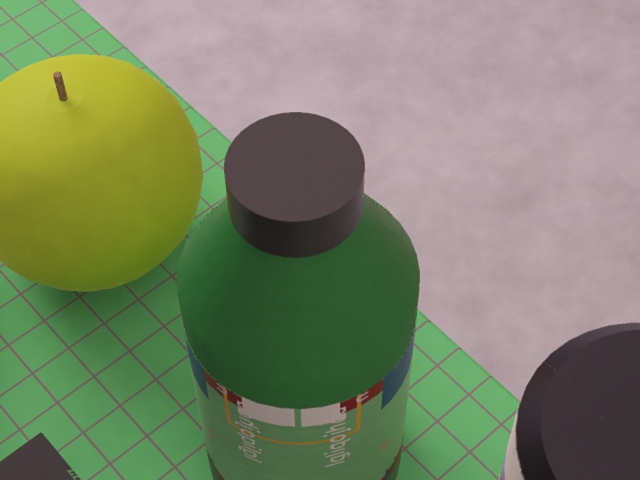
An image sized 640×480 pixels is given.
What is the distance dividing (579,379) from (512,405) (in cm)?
14.9

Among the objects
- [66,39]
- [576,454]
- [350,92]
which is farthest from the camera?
[350,92]

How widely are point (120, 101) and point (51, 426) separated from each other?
0.10 meters

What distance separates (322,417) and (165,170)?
0.11 meters

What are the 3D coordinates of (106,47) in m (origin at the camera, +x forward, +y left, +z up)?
(0.464, 0.082, 0.074)

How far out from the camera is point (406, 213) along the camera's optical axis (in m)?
1.20

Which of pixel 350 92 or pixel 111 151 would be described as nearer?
pixel 111 151

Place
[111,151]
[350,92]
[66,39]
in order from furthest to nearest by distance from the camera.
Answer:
[350,92], [66,39], [111,151]

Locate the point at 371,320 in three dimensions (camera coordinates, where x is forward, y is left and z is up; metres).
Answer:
(0.272, -0.012, -0.018)

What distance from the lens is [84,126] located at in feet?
1.15

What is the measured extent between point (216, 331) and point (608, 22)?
3.815ft

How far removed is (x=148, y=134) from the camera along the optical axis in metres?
0.36

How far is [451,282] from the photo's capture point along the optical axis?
114.8 centimetres

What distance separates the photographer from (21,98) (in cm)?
35.6

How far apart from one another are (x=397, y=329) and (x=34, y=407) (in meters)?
0.15

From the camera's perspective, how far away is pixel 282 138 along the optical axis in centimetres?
25.9

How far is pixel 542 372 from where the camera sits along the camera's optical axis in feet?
0.75

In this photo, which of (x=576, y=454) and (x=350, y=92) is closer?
(x=576, y=454)

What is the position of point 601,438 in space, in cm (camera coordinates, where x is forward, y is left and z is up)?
(21.8, -5.1, -3.6)

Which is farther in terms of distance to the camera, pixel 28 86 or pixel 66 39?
pixel 66 39

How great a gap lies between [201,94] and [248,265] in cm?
104.6

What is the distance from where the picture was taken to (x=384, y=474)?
337 mm

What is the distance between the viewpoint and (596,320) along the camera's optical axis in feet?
3.68
